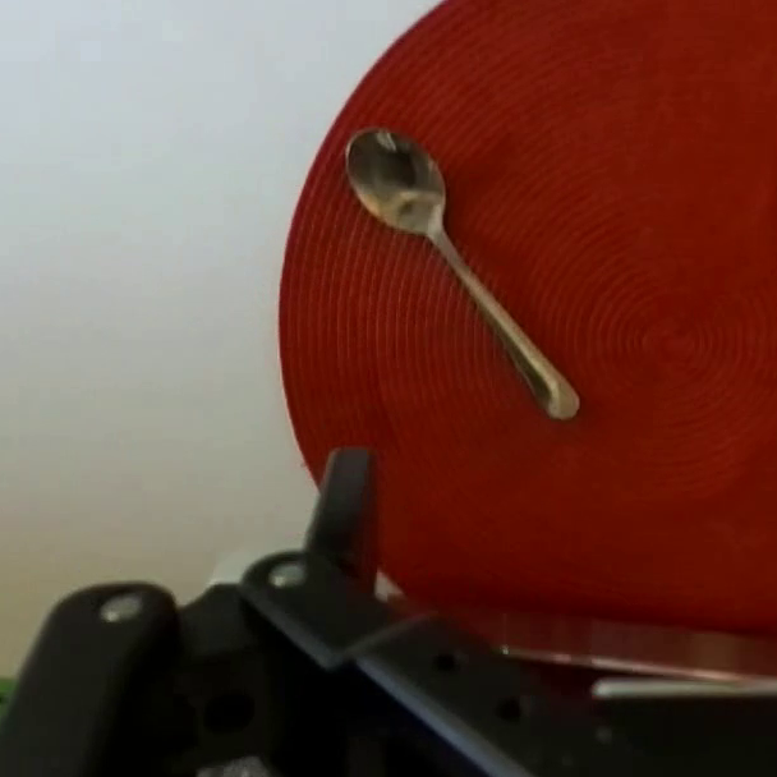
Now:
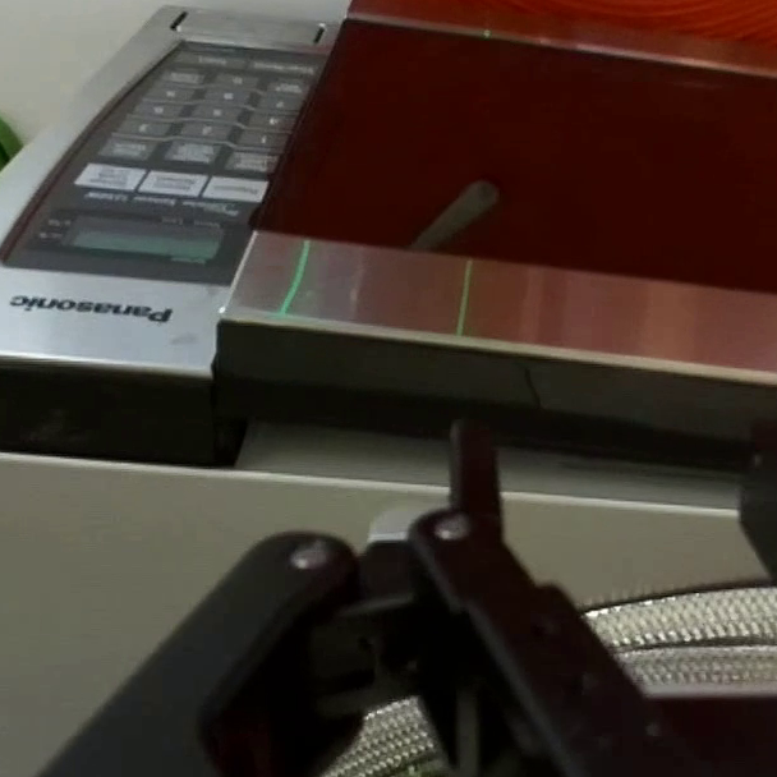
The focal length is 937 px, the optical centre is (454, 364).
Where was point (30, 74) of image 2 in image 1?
hidden
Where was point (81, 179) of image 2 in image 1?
out of view
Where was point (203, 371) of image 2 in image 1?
out of view
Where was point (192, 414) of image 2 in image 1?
out of view
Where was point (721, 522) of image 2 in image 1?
out of view
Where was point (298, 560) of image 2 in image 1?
on the gripper
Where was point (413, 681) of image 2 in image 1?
on the gripper
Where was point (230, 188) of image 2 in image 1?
out of view
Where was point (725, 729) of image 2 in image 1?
on the gripper
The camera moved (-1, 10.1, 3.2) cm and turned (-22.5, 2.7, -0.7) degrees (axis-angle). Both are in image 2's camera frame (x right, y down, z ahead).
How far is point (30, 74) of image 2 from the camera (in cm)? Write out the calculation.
Same point in image 1: hidden, so can't triangulate
Estimated depth: about 48.4 cm
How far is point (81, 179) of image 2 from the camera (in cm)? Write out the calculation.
Same point in image 1: out of view, so can't triangulate
Estimated depth: about 29.2 cm
